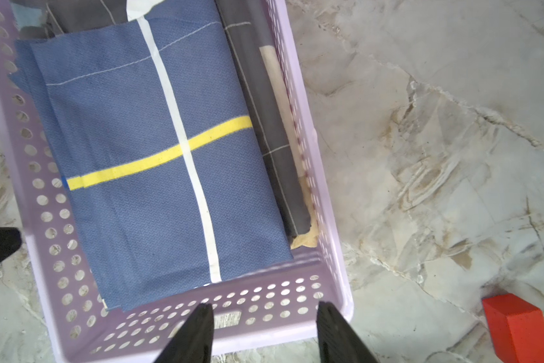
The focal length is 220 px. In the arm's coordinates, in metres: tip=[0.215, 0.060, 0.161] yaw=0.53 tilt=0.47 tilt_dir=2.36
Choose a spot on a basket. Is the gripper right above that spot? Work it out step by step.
Basket: at (265, 306)
Where the gripper would land: (280, 258)
Gap right in the image: about -0.012 m
Gap up in the image: about -0.039 m
Image right, in the arm's axes = (cos(yaw), sin(yaw)) = (cos(0.53), sin(0.53)) = (0.863, 0.506)
Image up, in the arm's axes = (-sin(yaw), cos(yaw)) = (-0.506, 0.863)
Move = gap right * image right + gap up * image up = -0.012 * (0.863, 0.506) + (-0.039) * (-0.506, 0.863) = (0.009, -0.040) m
Goal = tip + move = (0.215, 0.060) + (0.009, -0.040) = (0.224, 0.020) m
Distance to move = sqrt(0.009^2 + (-0.040)^2) = 0.041 m
Lined up (within 0.02 m)? 0.041 >= 0.02, so no
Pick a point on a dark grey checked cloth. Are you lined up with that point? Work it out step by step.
Dark grey checked cloth: at (239, 8)
Where the gripper would land: (280, 258)
Gap right in the image: about -0.033 m
Gap up in the image: about 0.178 m
Image right, in the arm's axes = (cos(yaw), sin(yaw)) = (cos(0.53), sin(0.53)) = (0.863, 0.506)
Image up, in the arm's axes = (-sin(yaw), cos(yaw)) = (-0.506, 0.863)
Move = gap right * image right + gap up * image up = -0.033 * (0.863, 0.506) + 0.178 * (-0.506, 0.863) = (-0.119, 0.137) m
Goal = tip + move = (0.215, 0.060) + (-0.119, 0.137) = (0.096, 0.197) m
Distance to move = sqrt((-0.119)^2 + 0.137^2) = 0.181 m
Lined up (within 0.02 m)? 0.181 >= 0.02, so no
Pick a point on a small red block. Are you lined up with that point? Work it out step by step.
Small red block: at (516, 321)
Where the gripper would land: (280, 258)
Gap right in the image: about 0.212 m
Gap up in the image: about -0.060 m
Image right, in the arm's axes = (cos(yaw), sin(yaw)) = (cos(0.53), sin(0.53)) = (0.863, 0.506)
Image up, in the arm's axes = (-sin(yaw), cos(yaw)) = (-0.506, 0.863)
Move = gap right * image right + gap up * image up = 0.212 * (0.863, 0.506) + (-0.060) * (-0.506, 0.863) = (0.213, 0.055) m
Goal = tip + move = (0.215, 0.060) + (0.213, 0.055) = (0.428, 0.115) m
Distance to move = sqrt(0.213^2 + 0.055^2) = 0.220 m
Lined up (within 0.02 m)? 0.220 >= 0.02, so no
